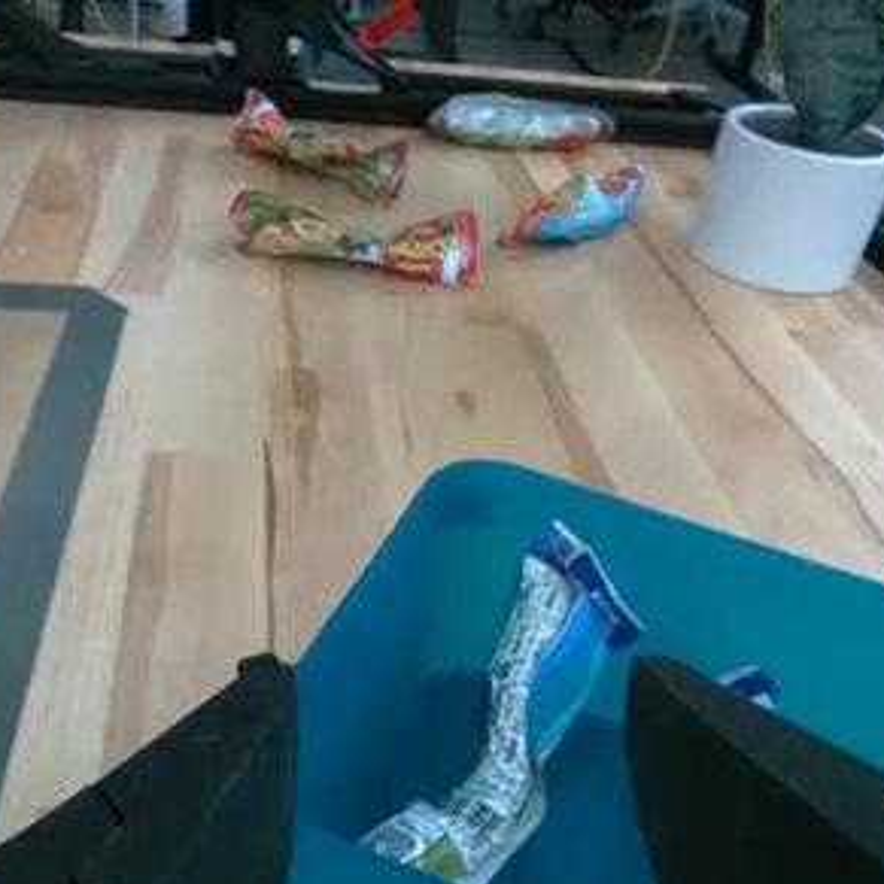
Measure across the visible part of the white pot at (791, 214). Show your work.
True size ≈ 8.9 cm
Opposite edges: (710, 180), (875, 221)
Apparent size = √((875 − 710)² + (221 − 180)²) = 170 px
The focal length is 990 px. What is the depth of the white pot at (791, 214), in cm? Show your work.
Distance = focal length × true size ÷ apparent size = 990 × 8.9 ÷ 170 = 51.8 cm
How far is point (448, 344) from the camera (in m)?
0.45
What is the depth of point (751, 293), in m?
0.54
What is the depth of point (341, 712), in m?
0.23
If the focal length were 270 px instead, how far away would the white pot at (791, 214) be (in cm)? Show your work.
Distance = focal length × true size ÷ apparent size = 270 × 8.9 ÷ 170 = 14.1 cm
